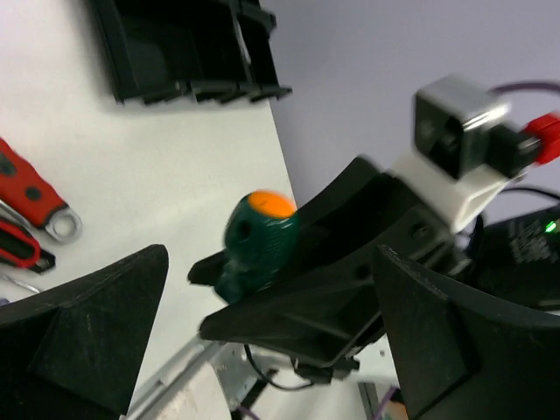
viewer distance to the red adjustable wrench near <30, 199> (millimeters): 286
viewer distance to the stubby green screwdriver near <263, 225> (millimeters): 146
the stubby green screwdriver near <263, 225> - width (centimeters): 3.2
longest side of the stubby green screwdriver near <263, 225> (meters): 0.052
